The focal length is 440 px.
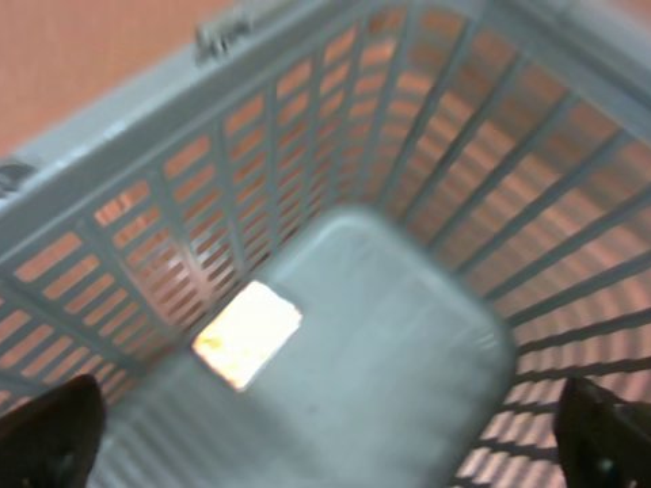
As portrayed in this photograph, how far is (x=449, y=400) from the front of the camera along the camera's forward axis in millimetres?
379

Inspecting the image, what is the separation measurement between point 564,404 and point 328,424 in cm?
30.1

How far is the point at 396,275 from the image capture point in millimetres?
420

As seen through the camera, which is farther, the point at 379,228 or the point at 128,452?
the point at 379,228

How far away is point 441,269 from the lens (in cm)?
42.7

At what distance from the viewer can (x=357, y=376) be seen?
0.379 m

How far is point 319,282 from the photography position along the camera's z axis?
16.06 inches

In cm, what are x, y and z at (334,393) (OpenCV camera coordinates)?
(0.7, 12.6, 37.1)

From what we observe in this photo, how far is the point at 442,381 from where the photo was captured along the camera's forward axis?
385mm

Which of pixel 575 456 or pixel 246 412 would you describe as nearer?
pixel 575 456

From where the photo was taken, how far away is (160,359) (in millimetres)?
352

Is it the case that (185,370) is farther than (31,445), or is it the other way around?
(185,370)

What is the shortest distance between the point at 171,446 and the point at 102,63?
1.143 ft

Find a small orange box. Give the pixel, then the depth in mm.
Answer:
(247, 334), 380 mm

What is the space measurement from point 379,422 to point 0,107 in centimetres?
42.4

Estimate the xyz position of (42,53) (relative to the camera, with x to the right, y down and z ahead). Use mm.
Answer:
(-264, -178, 405)

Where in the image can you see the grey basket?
(293, 149)

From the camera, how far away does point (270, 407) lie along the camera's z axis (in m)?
0.360

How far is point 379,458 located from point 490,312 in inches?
6.58
